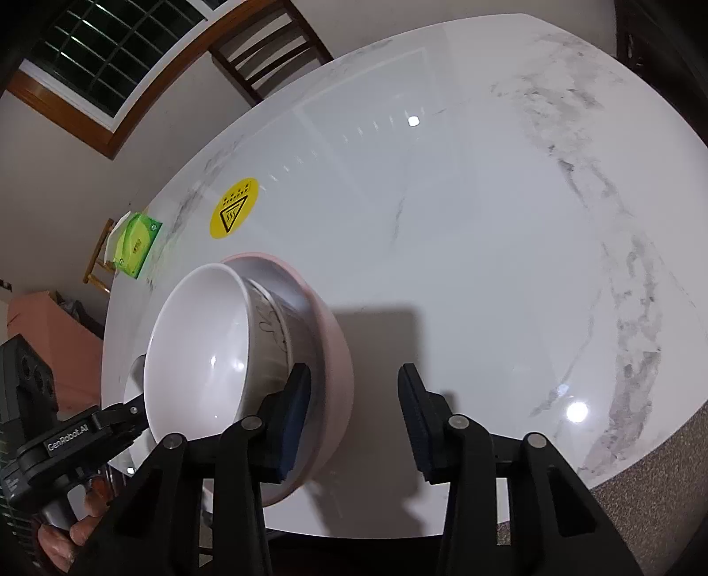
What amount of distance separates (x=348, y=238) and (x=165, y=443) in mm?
203

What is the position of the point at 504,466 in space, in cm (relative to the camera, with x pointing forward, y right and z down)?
(6.3, 4.7, 5.1)

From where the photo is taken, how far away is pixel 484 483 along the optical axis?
0.051 meters

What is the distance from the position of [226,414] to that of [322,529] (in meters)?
0.123

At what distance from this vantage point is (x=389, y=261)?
0.207 meters

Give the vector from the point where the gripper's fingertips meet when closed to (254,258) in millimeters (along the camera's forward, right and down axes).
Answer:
(21, -58, -61)

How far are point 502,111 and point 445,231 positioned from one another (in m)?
0.168

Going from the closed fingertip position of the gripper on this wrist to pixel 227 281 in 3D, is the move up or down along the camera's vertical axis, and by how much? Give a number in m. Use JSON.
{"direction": "up", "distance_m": 0.048}

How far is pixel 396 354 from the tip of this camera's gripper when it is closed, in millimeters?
61

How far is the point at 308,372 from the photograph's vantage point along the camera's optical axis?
0.350 feet

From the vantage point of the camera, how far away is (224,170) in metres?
0.396

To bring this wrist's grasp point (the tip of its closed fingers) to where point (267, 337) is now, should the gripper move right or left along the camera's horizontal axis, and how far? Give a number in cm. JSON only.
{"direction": "left", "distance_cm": 3.7}

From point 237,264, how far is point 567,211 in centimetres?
24.0

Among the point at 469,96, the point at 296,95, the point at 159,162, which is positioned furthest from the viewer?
the point at 159,162

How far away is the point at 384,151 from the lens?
0.246m

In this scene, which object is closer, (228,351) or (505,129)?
(228,351)

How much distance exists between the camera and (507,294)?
0.528 ft

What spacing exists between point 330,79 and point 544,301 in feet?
1.548

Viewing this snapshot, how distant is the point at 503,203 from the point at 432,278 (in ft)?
0.281

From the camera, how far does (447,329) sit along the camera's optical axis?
173mm

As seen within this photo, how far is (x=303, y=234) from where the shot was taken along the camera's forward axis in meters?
0.256

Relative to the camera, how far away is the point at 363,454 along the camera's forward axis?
17.0 cm

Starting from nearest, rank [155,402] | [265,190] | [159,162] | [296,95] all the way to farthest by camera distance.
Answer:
[155,402]
[265,190]
[296,95]
[159,162]

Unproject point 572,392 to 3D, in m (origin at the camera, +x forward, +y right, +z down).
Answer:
(0.123, 0.138, 0.057)

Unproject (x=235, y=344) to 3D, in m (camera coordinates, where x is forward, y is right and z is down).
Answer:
(0.173, -0.080, 0.030)

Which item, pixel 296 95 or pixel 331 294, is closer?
pixel 331 294

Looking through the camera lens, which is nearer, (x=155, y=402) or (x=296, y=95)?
(x=155, y=402)
